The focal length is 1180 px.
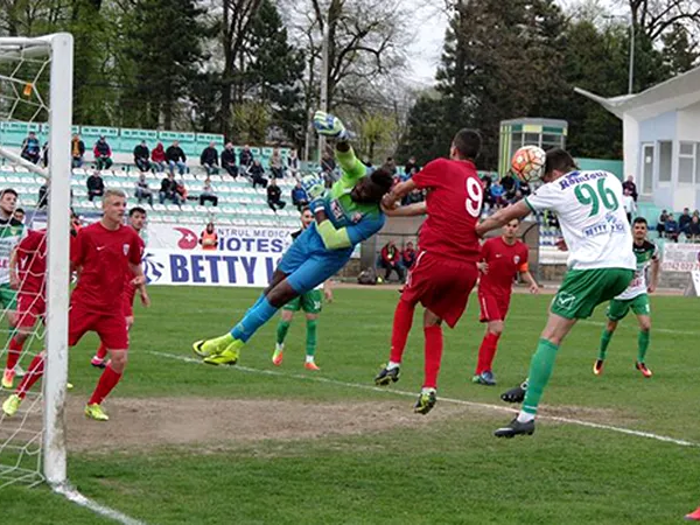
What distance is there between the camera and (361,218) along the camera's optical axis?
33.2ft

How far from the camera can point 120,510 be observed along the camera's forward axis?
7472 millimetres

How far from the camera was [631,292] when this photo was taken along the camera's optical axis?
15901 mm

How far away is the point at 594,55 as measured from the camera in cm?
7168

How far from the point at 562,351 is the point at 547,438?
28.3 ft

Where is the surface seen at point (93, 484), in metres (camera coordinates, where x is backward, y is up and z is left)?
(-8.23, -1.53, 1.77)

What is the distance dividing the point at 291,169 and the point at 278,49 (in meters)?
18.9

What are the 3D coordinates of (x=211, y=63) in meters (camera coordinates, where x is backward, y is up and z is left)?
(-64.95, 10.88, 7.56)

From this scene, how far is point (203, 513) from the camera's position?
7457mm

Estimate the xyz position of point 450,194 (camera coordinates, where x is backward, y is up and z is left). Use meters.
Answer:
(-9.99, 0.58, -0.86)

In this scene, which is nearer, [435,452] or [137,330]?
[435,452]

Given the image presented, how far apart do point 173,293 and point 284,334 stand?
44.7 feet

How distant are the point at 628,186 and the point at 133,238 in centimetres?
3898

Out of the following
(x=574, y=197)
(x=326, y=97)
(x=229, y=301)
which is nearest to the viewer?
(x=574, y=197)

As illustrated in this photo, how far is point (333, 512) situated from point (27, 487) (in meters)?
2.15

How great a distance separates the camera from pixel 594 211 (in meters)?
9.20

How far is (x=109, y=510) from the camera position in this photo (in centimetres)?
746

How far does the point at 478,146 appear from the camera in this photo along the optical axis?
10270 mm

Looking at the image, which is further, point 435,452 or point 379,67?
point 379,67

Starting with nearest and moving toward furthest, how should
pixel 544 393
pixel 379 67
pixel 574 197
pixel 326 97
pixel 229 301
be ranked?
pixel 574 197
pixel 544 393
pixel 229 301
pixel 326 97
pixel 379 67

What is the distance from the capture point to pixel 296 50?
6465cm

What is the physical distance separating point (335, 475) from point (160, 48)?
5328cm

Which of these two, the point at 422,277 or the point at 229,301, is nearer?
the point at 422,277
